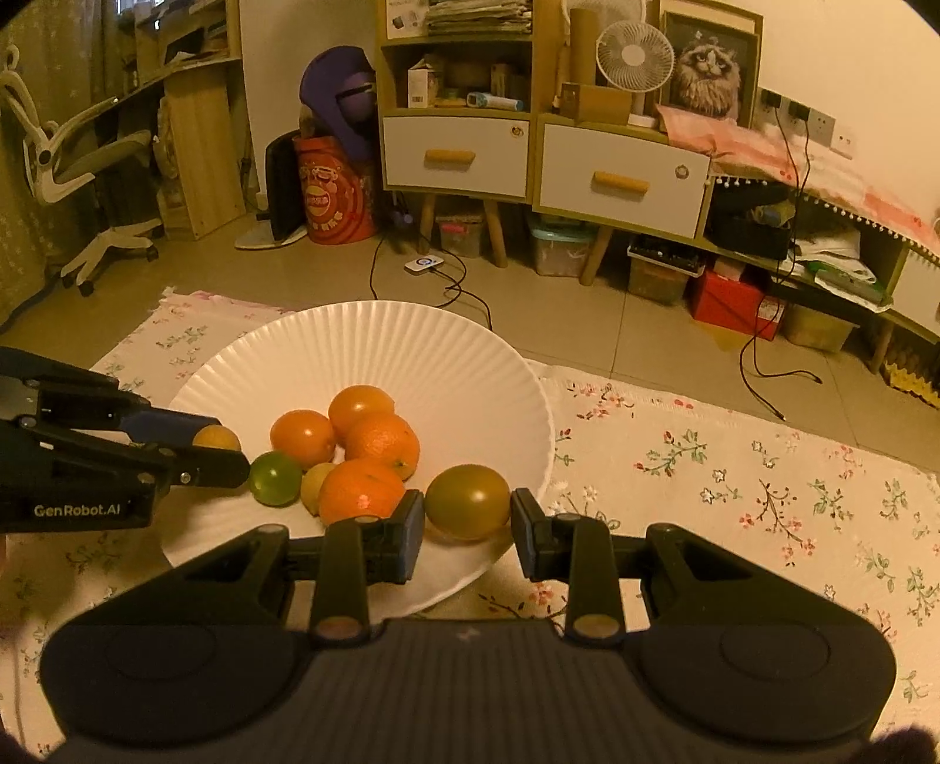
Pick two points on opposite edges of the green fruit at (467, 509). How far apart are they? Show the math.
Actual size: about 2.7 cm
Endpoints: (467, 465), (467, 540)
Size in pixels = 540 - 465 = 75 px
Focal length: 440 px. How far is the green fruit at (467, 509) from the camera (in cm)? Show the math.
Depth = focal length * actual size / size in pixels = 440 * 2.7 / 75 = 15.8 cm
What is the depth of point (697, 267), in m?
0.871
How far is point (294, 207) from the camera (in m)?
1.205
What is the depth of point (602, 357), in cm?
84.6
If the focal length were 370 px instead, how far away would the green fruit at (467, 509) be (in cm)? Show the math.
Depth = focal length * actual size / size in pixels = 370 * 2.7 / 75 = 13.3 cm
